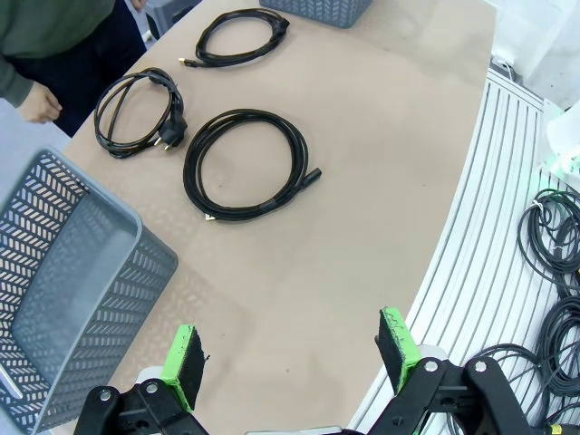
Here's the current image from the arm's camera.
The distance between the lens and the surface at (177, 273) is 0.397 meters.
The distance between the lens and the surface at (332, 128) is 0.457 meters.
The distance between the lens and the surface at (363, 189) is 0.428 meters.
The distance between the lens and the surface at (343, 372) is 0.364 meters.
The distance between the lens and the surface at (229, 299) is 0.388 meters.
